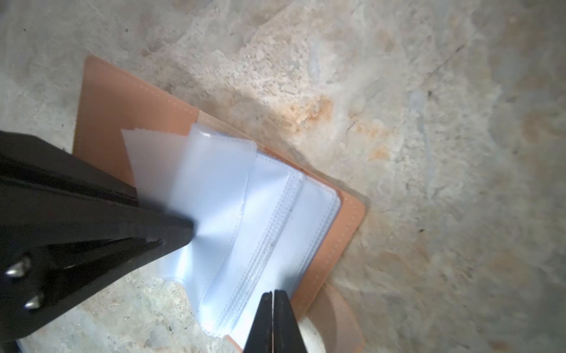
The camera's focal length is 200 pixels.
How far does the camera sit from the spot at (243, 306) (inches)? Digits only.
4.4
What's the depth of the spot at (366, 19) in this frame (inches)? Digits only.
3.6
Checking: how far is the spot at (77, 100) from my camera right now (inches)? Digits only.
6.9
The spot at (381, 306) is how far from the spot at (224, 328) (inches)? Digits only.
3.3
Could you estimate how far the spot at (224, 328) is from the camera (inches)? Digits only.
4.5
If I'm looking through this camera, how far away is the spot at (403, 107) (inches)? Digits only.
3.4
